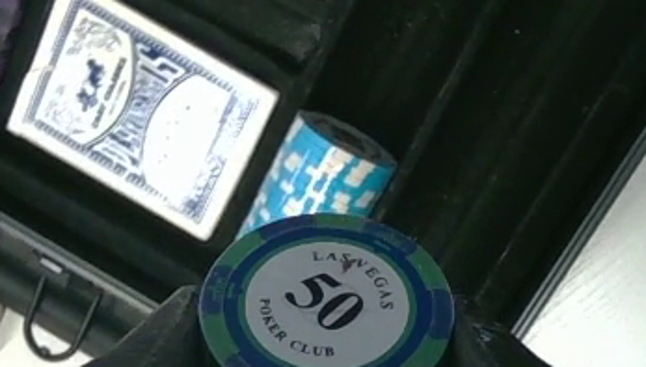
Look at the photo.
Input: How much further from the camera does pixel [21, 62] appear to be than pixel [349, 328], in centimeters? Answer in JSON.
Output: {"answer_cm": 19.0}
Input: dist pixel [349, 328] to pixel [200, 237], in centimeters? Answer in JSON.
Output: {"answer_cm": 19.6}
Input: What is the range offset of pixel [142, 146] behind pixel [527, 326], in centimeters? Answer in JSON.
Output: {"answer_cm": 4.1}
